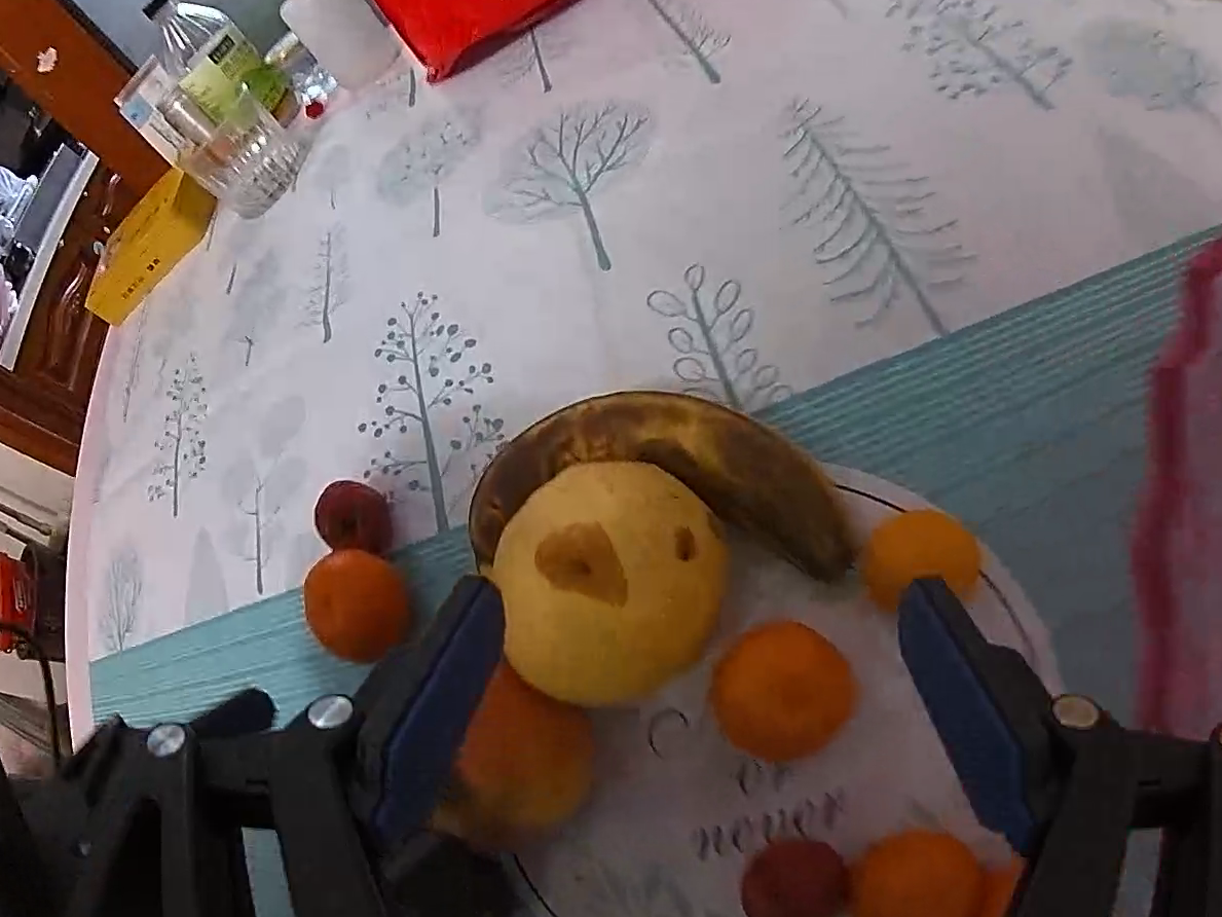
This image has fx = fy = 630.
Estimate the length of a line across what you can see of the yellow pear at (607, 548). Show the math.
Real size ~ 6.6 cm
Edges: (593, 463), (632, 699)
Size in the image = sqrt((632 - 593)**2 + (699 - 463)**2) = 239 px
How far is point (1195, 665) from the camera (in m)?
0.117
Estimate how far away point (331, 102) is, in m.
0.424
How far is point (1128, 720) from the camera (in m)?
0.147
